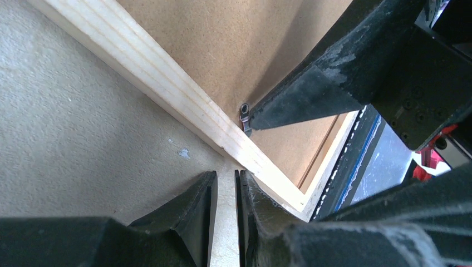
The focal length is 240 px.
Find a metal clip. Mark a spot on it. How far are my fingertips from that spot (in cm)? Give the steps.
Where the fingertips would meet: at (227, 176), depth ≈ 14.8 cm
Metal clip: at (245, 107), depth ≈ 14.5 cm
Ahead = object depth − fingertip depth = 14.5 − 14.8 = -0.3 cm
Right of the fingertips ≈ 1.1 cm
Down from the fingertips ≈ -4.2 cm
Straight-line distance = √(ahead² + right² + down²) = √((-0.3)² + 1.1² + (-4.2)²) = 4.4 cm
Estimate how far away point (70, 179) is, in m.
0.096
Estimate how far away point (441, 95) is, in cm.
10.7
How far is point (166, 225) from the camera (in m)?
0.070
